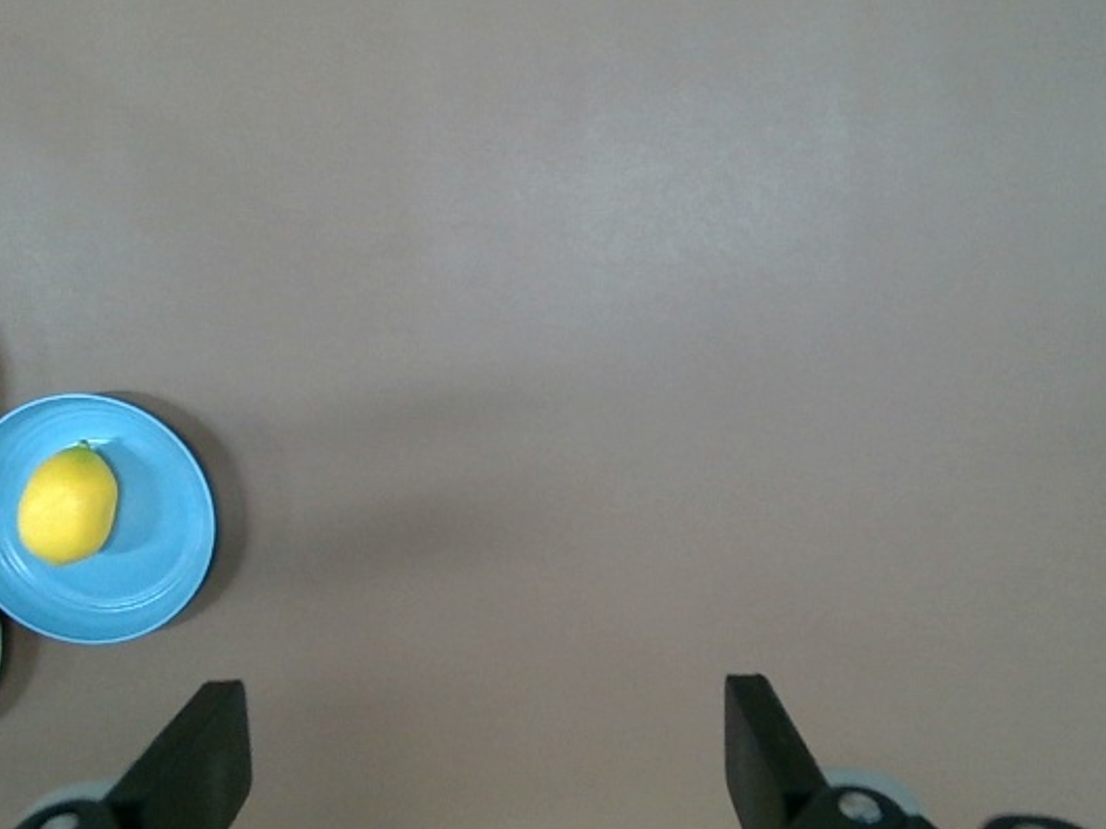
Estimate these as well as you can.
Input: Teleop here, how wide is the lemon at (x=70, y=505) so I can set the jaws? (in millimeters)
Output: 78 mm
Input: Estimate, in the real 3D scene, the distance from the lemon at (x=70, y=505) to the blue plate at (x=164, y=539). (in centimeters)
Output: 7.8 cm
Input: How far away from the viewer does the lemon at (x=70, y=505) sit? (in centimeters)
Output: 57.9 cm
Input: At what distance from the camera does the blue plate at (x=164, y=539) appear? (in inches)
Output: 25.0 in
